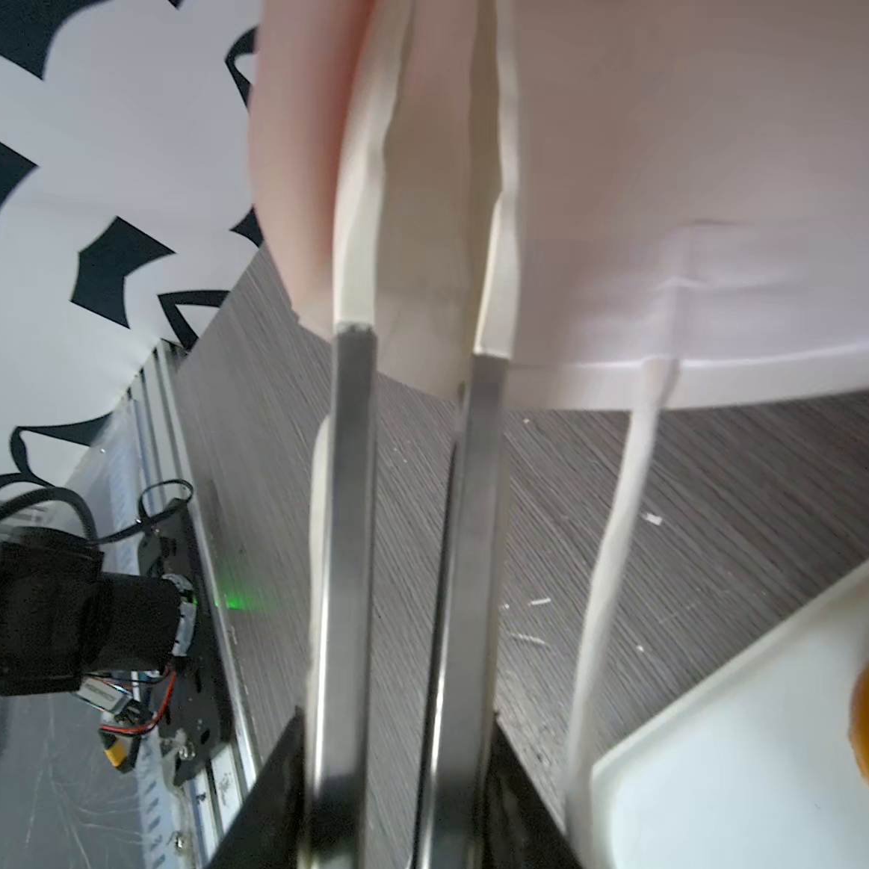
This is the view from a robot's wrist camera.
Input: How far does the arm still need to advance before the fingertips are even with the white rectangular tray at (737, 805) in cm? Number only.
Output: 3.3
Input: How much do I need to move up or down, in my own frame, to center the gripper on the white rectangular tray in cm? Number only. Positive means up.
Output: -7.9
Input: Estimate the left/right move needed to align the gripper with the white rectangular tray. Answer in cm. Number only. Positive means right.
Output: +11.2
